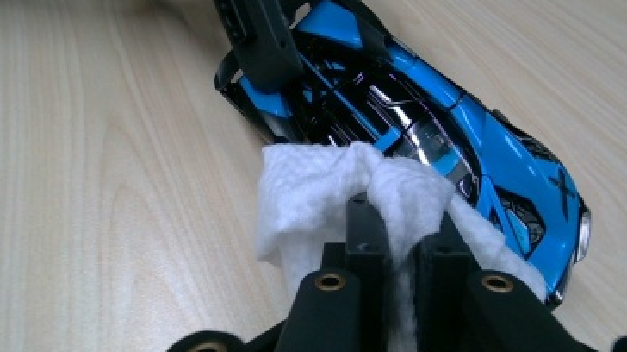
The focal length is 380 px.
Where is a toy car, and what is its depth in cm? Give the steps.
Location: (321, 78)
Edges: (220, 11), (588, 228)
Apparent size = √((588 − 220)² + (228 − 11)²) = 427 px
Real size ≈ 15.3 cm
Distance from the camera = focal length × real size / apparent size = 380 × 15.3 / 427 = 13.6 cm
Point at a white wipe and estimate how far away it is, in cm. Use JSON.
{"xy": [316, 176], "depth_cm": 8.3}
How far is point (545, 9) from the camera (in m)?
0.270
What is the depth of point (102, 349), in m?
0.115
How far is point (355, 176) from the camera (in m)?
0.085
